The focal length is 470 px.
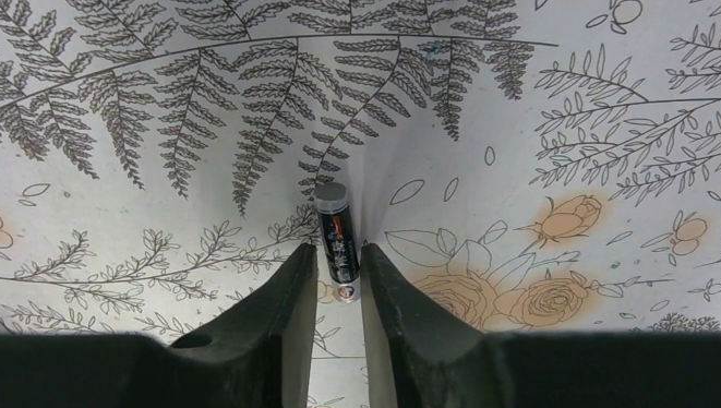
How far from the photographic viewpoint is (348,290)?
0.538ft

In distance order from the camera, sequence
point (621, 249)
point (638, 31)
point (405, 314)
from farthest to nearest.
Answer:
point (621, 249)
point (638, 31)
point (405, 314)

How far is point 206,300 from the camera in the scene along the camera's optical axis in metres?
0.16

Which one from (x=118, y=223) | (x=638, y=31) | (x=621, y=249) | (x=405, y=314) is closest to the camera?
(x=405, y=314)

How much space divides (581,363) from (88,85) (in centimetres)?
12.5

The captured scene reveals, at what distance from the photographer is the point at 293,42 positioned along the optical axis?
0.377ft

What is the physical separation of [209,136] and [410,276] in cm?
8.2

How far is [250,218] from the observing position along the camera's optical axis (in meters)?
0.14

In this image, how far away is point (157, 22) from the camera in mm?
109

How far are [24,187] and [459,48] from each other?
0.13 meters

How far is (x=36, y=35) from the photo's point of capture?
108mm

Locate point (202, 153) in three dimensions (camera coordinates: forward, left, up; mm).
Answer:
(130, 44, 14)

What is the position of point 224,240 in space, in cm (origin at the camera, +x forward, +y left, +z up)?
(14.9, 4.4, -1.2)

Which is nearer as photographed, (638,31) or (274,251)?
(638,31)

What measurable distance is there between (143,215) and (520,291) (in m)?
0.13

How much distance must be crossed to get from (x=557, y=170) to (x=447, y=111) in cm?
4.1

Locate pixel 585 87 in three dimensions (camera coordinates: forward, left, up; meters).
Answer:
(0.129, -0.061, 0.031)

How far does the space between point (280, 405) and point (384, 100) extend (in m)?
0.08

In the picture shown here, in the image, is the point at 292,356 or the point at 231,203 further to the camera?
the point at 231,203

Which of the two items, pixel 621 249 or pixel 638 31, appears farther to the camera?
pixel 621 249

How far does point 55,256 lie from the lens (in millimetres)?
147

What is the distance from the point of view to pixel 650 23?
4.73 inches

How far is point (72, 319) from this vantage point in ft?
0.54
